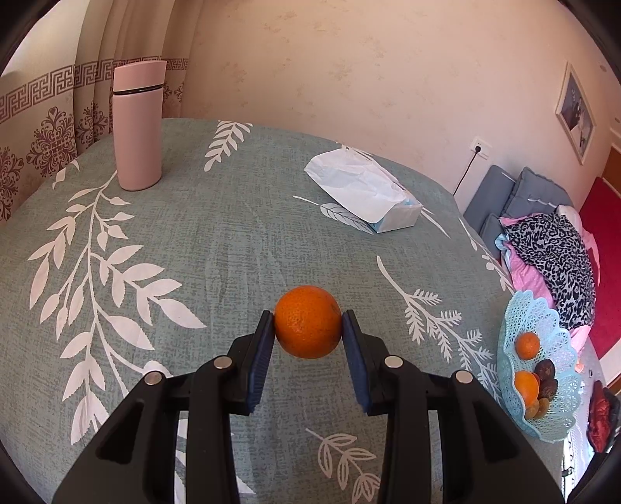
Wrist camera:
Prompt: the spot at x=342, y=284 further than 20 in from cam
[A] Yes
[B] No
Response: B

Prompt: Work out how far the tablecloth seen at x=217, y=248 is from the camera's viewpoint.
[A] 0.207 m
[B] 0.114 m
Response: A

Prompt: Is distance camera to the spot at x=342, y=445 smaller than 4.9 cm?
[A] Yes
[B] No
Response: B

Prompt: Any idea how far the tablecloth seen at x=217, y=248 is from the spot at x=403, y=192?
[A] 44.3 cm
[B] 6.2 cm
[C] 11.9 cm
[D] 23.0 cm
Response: D

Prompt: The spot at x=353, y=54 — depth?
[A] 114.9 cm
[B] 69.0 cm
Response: B

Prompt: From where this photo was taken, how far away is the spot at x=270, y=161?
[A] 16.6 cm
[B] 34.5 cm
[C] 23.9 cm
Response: B

